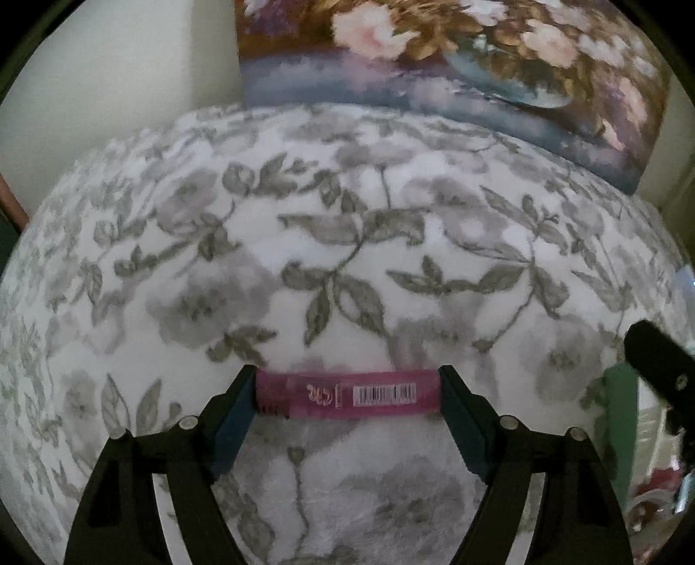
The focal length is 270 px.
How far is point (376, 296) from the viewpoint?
13.5 cm

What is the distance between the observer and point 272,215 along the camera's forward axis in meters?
0.16

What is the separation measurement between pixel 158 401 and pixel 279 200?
0.477 feet

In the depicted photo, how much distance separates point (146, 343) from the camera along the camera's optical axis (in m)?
0.12

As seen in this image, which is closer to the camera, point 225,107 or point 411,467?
point 411,467

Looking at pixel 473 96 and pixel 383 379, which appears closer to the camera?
pixel 383 379

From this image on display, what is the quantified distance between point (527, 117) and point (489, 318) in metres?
0.27

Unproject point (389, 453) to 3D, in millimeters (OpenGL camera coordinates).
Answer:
(19, -68, -102)

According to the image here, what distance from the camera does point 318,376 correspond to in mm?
108

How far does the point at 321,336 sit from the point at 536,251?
155mm

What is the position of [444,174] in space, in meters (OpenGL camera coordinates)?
(0.076, 0.097, -0.182)

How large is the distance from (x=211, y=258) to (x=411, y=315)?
0.396 ft

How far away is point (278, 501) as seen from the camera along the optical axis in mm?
91

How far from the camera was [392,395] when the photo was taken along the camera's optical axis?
4.10 inches

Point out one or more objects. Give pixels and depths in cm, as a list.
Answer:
- floral bedspread [348, 261]: 14.5 cm
- pink box [348, 394]: 10.4 cm

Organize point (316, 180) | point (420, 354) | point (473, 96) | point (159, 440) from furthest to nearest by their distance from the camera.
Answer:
point (473, 96) → point (316, 180) → point (420, 354) → point (159, 440)

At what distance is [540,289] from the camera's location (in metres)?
0.14

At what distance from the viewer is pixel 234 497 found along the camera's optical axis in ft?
0.29
